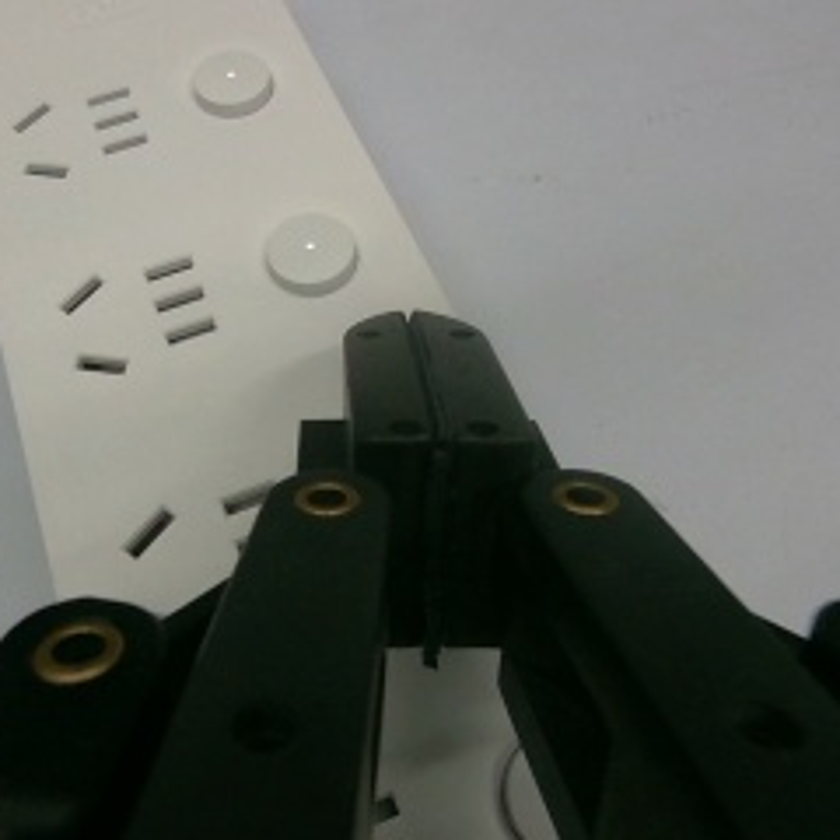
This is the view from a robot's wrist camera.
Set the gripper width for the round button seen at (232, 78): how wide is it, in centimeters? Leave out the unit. 1.5
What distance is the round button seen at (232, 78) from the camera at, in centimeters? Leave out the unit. 14.5
